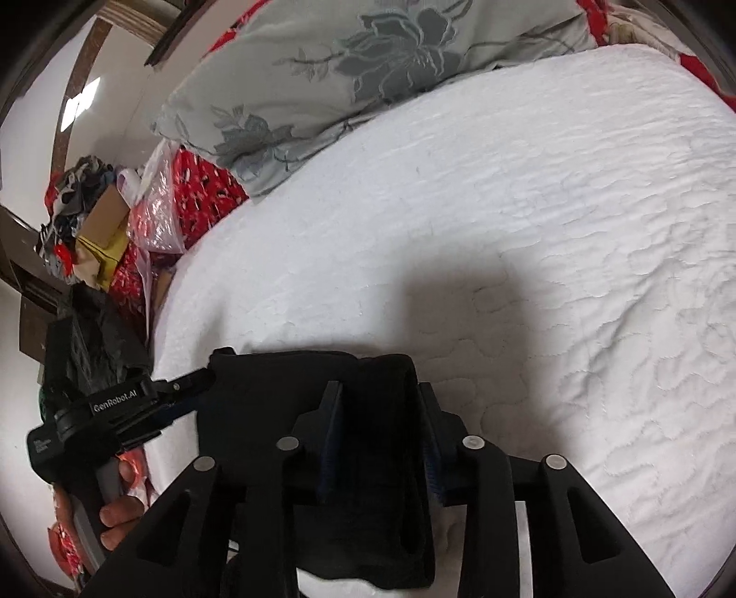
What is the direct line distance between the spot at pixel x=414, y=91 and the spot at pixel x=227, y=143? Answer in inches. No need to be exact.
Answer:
About 11 in
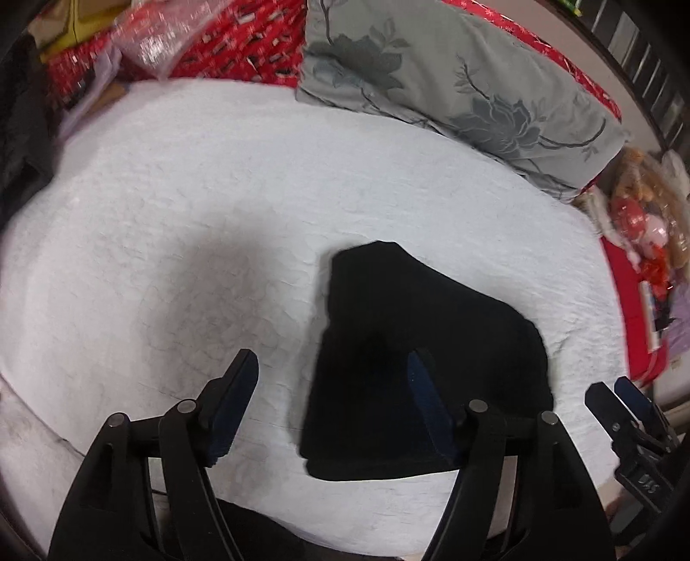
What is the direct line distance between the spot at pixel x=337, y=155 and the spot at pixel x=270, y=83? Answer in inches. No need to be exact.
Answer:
About 12 in
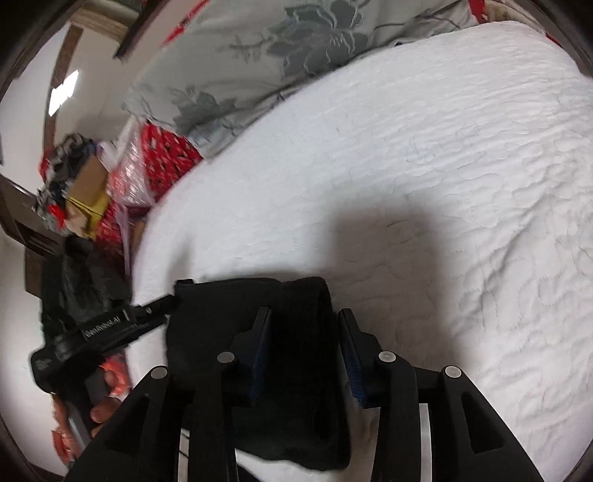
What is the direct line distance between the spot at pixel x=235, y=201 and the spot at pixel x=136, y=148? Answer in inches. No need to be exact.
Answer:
About 21 in
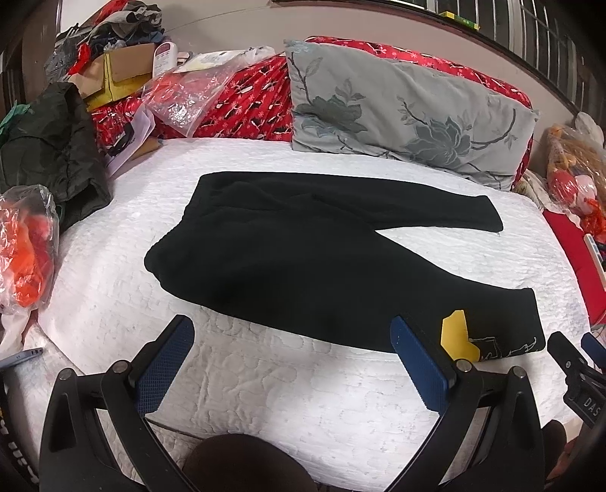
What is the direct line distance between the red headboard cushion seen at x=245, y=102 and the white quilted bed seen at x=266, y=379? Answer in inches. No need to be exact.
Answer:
About 25 in
